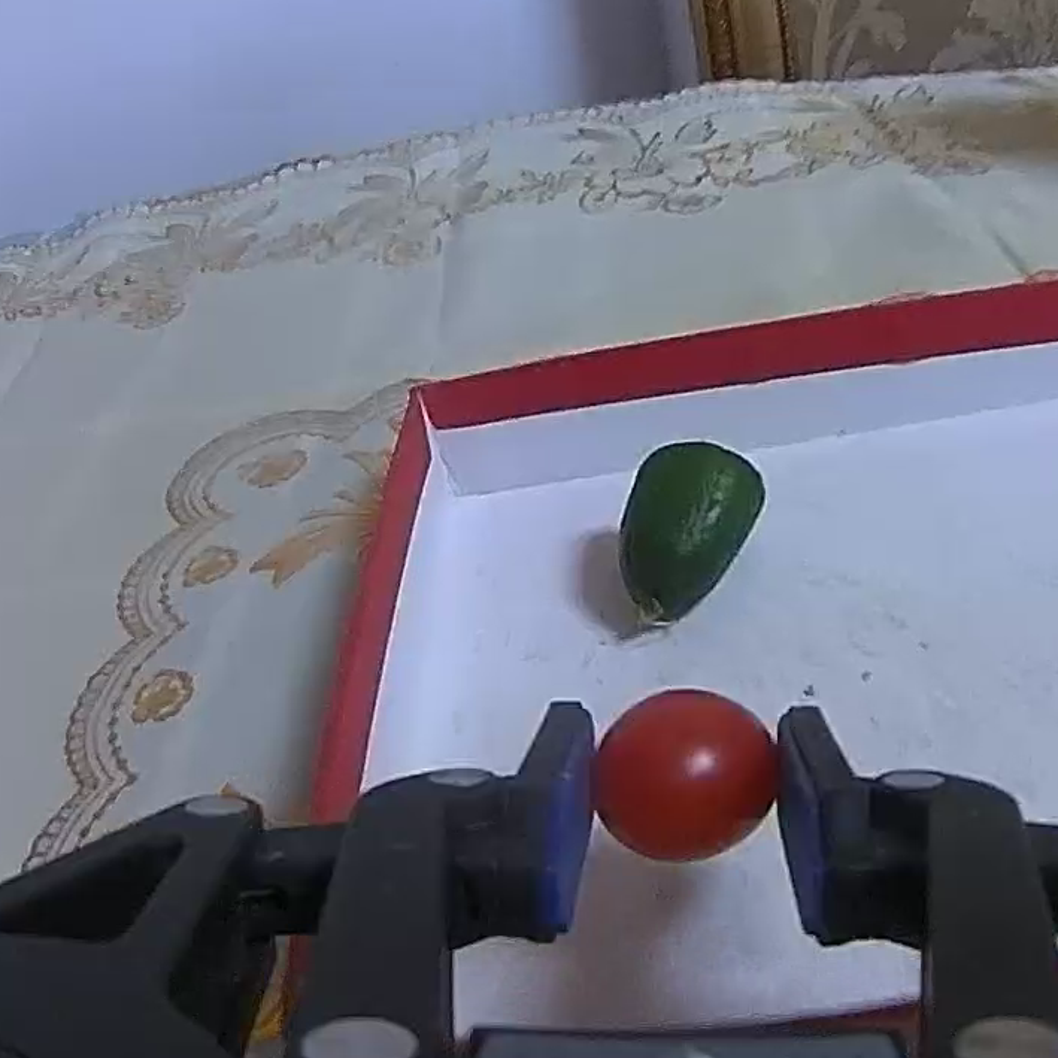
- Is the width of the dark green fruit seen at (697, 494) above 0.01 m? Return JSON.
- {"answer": true}
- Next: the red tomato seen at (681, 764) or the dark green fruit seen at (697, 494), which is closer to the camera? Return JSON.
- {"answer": "red tomato"}
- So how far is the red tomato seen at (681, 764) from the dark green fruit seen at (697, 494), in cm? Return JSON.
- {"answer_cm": 11}
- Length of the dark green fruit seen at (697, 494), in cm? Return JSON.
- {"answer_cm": 4}
